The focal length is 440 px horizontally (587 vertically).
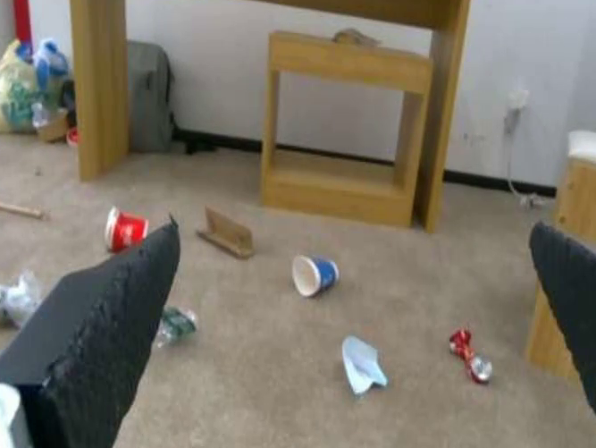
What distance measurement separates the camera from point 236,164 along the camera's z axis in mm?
2026

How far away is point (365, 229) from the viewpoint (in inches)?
62.51

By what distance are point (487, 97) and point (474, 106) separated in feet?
0.230

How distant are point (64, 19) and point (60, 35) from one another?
6.1 cm

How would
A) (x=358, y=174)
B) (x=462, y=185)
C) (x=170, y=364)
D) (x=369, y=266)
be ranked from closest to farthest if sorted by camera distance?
(x=170, y=364)
(x=369, y=266)
(x=358, y=174)
(x=462, y=185)

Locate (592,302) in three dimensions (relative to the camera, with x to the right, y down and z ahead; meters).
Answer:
(0.069, 0.014, 0.095)

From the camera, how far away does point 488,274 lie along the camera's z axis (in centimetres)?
138.4

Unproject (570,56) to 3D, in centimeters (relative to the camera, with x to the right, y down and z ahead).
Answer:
(130.9, -60.3, 199.7)

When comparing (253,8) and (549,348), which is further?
(253,8)

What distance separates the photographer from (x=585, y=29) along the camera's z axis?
195.9cm

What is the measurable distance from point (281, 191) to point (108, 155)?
0.744m

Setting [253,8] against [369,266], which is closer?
[369,266]

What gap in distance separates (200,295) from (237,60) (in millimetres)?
1248

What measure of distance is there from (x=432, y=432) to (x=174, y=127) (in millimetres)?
1688

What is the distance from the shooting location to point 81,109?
1.606 metres

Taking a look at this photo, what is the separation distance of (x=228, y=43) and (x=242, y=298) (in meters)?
1.278

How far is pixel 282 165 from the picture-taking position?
1762 mm

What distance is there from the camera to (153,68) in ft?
6.622

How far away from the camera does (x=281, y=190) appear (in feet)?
5.348

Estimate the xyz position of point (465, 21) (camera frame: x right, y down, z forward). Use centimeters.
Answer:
(56.0, -50.8, 141.9)

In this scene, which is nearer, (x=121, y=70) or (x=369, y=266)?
(x=369, y=266)

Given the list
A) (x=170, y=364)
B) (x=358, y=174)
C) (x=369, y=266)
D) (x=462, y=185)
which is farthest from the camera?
(x=462, y=185)

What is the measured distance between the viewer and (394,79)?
1509 millimetres
